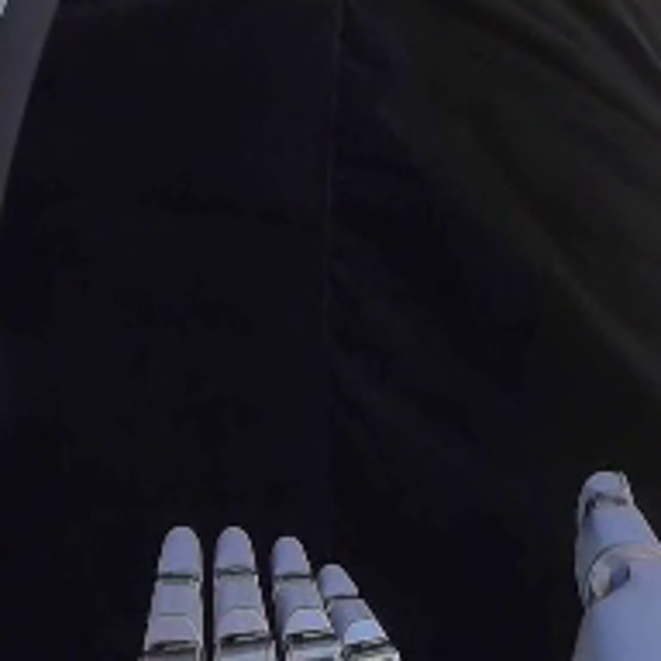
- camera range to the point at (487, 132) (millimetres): 826
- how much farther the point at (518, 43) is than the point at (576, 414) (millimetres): 206
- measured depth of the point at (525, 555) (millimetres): 629
